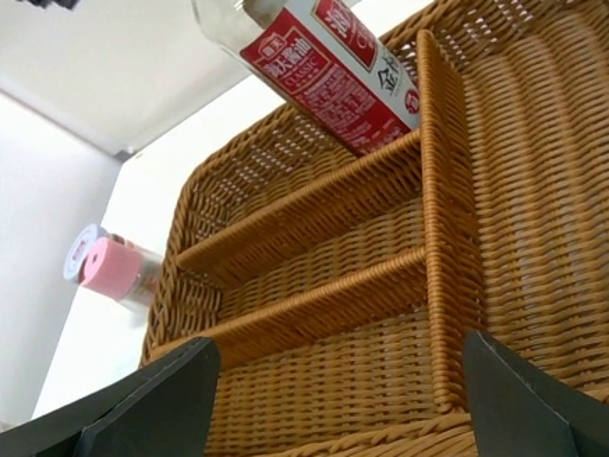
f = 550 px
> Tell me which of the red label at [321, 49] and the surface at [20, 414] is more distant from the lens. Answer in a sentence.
In this photo, of the red label at [321, 49] and the surface at [20, 414], the more distant one is the surface at [20, 414].
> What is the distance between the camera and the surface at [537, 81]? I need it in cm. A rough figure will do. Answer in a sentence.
The distance between the lens and the surface at [537, 81] is 34 centimetres.
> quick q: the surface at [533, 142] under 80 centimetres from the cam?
Yep.
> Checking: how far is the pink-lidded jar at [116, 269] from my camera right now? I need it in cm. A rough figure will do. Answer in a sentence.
From the viewpoint of this photo, the pink-lidded jar at [116, 269] is 47 centimetres away.
